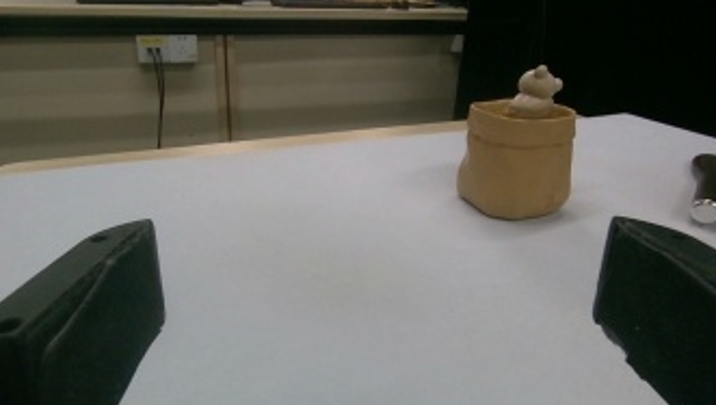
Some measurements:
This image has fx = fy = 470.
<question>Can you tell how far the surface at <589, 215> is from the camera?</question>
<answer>About 377mm.</answer>
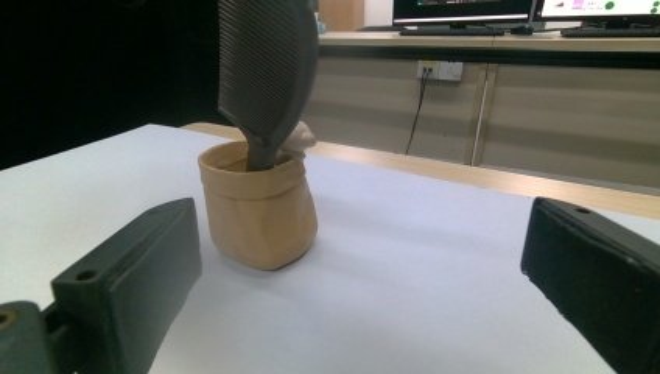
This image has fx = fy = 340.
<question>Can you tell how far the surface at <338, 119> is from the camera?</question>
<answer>About 1662mm.</answer>
